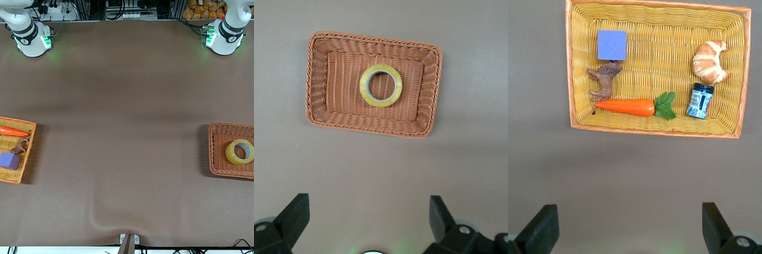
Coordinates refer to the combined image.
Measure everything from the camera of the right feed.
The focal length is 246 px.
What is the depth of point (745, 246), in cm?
10.1
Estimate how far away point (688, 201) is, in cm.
64.8
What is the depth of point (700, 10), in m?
0.513
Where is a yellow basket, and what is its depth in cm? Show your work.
Position in the image: (745, 66)
Edges: (567, 63), (748, 73)
Size in the image = √((748 - 567)² + (73 - 63)²) = 181 px
Actual size ≈ 39.2 cm
Distance = focal length · actual size / size in the image = 246 · 39.2 / 181 = 53.3 cm
